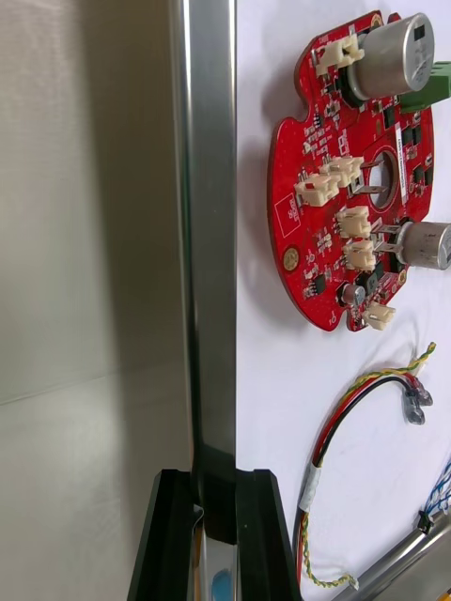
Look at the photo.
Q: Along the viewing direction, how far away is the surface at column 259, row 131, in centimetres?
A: roughly 12.1 centimetres
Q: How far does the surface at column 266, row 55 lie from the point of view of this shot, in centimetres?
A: roughly 11.4 centimetres
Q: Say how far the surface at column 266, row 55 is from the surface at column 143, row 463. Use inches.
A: roughly 5.6 inches
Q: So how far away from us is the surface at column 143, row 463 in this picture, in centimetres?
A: roughly 13.3 centimetres
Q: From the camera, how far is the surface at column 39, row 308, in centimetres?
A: roughly 9.8 centimetres
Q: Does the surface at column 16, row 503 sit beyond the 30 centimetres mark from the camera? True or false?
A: false
